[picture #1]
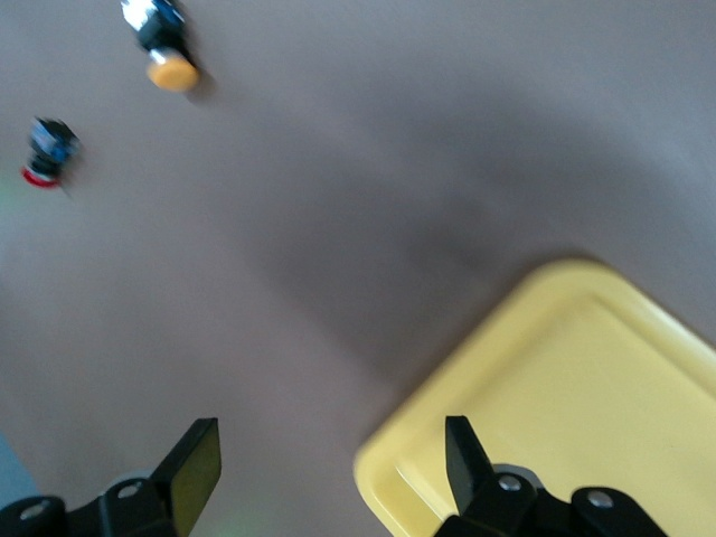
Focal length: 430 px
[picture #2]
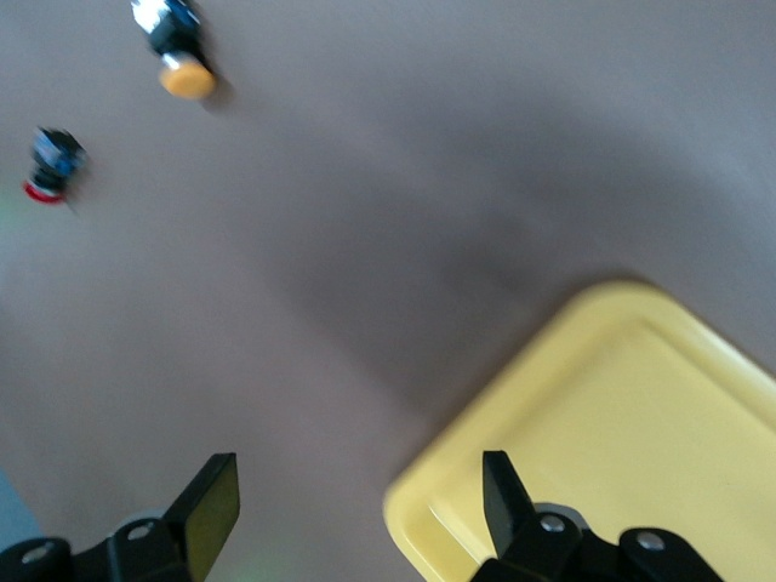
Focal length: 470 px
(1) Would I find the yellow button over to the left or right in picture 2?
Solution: Left
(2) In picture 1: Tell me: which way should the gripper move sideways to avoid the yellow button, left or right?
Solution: Right
